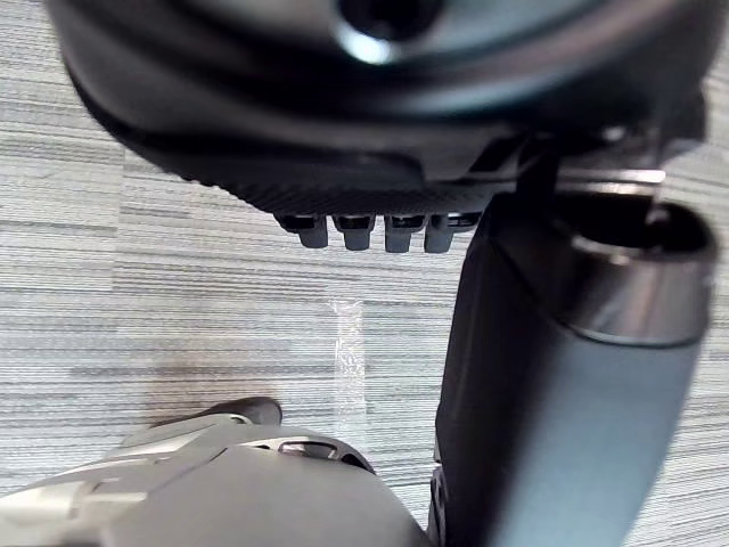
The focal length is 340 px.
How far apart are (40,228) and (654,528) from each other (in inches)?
45.87

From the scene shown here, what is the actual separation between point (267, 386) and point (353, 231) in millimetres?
459

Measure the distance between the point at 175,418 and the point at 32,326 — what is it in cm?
22.7

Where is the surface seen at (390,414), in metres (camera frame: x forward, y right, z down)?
(0.547, 0.018, 0.196)

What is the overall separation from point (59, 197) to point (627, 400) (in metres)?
0.665

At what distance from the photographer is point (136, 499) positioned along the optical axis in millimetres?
104

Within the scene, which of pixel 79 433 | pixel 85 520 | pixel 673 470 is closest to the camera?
pixel 85 520

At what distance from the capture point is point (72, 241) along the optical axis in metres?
0.475

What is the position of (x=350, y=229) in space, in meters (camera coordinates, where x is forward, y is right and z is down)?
(0.107, -0.009, -0.020)

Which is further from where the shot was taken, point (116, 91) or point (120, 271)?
point (120, 271)

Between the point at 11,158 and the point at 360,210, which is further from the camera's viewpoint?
the point at 11,158

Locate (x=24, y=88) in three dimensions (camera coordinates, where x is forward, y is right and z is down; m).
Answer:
(0.477, -0.517, -0.297)

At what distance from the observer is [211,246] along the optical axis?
0.515m

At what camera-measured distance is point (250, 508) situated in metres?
0.083

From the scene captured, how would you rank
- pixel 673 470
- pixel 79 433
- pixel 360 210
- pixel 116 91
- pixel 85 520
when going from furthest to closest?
pixel 673 470 > pixel 79 433 > pixel 85 520 > pixel 360 210 > pixel 116 91

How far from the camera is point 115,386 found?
469 mm

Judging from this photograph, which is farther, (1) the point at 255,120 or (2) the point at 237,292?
(2) the point at 237,292

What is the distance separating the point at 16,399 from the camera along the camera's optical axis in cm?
44.4

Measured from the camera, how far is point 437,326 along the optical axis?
23.05 inches

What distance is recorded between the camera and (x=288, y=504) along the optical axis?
0.087 m

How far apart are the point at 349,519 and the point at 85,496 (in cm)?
11.6

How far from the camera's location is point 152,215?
1.643 feet
